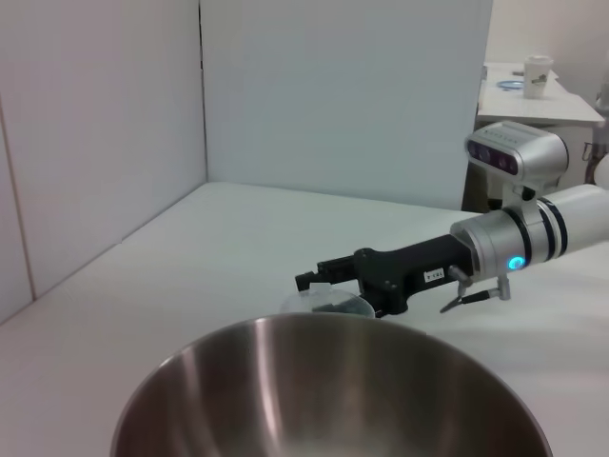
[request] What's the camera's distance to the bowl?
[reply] 40.6 cm from the camera.
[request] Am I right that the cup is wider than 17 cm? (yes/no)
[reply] No
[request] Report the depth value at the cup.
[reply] Roughly 177.8 cm from the viewpoint.
